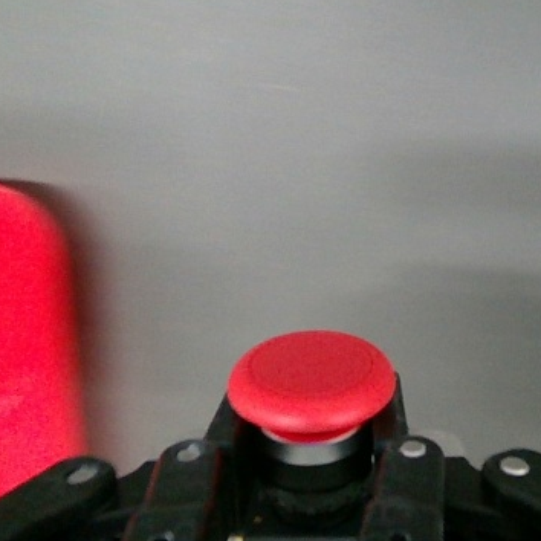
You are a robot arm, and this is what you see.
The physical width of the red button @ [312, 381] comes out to 3.9 cm.
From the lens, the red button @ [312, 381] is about 13.5 cm away.
